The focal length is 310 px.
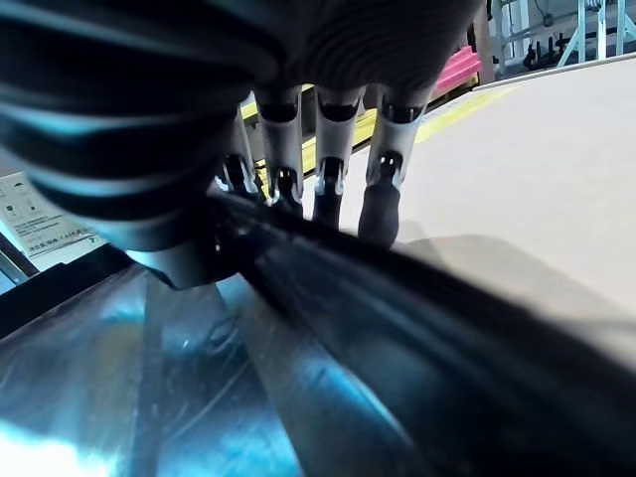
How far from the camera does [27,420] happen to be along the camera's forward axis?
4.47 inches

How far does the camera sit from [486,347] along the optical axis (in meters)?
0.06

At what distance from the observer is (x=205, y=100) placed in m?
0.05

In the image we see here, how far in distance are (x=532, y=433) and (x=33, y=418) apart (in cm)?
15.2

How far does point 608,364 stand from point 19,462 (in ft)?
0.50

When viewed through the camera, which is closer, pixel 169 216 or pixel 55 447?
pixel 169 216

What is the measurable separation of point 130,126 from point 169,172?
0.01 meters

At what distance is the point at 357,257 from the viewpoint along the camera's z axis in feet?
0.23

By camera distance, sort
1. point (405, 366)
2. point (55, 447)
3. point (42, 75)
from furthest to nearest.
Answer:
point (55, 447), point (405, 366), point (42, 75)

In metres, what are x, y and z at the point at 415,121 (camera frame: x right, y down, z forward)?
(0.037, -0.043, 0.103)

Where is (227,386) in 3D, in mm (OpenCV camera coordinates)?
(-22, 39, 92)

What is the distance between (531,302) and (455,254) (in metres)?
0.03

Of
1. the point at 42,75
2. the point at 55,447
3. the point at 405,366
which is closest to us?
the point at 42,75

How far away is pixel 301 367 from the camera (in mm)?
85

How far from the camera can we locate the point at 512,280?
8.2 cm

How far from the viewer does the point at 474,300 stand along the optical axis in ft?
0.21

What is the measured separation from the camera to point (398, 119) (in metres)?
0.10

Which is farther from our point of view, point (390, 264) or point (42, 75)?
point (390, 264)

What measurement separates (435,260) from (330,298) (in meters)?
0.05

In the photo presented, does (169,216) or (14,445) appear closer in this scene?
(169,216)

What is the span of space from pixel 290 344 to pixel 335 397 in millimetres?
29

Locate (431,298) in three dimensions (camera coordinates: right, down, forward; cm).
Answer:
(2.6, 0.9, 6.2)

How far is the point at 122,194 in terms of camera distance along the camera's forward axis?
0.06m
